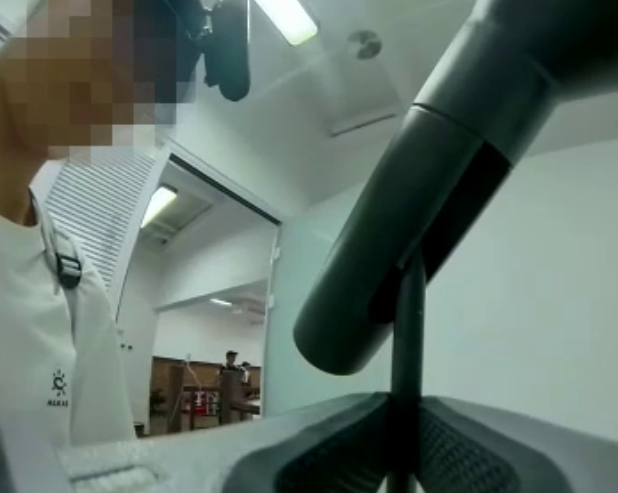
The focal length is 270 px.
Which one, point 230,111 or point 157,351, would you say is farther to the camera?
point 157,351

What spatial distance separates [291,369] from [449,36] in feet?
9.024

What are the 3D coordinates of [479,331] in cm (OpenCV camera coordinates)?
(84.1, 43.9, 112.2)

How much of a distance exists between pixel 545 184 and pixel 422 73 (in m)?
1.587

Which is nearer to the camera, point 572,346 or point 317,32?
point 572,346

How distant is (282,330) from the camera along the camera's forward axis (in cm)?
168.3

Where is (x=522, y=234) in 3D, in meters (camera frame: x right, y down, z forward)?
(1.117, -0.084, 1.127)

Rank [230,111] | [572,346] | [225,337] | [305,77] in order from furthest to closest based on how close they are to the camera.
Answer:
[225,337]
[305,77]
[230,111]
[572,346]

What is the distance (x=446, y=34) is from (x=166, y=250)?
18.944ft

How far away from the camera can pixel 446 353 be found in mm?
1207

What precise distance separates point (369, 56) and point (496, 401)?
1.958 meters

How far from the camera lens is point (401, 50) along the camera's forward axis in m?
1.940

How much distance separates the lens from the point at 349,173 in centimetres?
257.2

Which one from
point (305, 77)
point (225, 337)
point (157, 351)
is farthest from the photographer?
point (225, 337)

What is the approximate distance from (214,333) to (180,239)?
1.892 metres

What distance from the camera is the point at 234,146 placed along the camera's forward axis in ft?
6.408

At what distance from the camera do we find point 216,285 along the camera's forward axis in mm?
3644

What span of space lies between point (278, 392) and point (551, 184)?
2.036 m

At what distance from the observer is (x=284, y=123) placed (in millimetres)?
2450

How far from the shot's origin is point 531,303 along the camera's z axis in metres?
0.984

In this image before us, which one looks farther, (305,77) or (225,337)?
(225,337)

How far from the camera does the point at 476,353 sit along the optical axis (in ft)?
3.598

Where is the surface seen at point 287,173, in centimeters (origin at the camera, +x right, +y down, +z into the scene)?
(-19.5, -62.0, 234.4)
